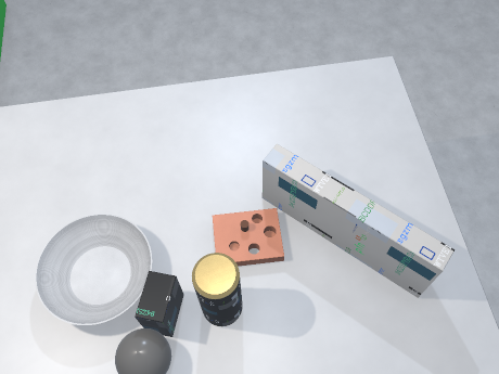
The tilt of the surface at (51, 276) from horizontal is 44°.
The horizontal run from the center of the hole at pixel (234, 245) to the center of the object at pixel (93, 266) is 7 inches.
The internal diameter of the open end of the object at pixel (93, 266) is 6 inches.
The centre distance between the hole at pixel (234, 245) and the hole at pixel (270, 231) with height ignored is 2 inches.
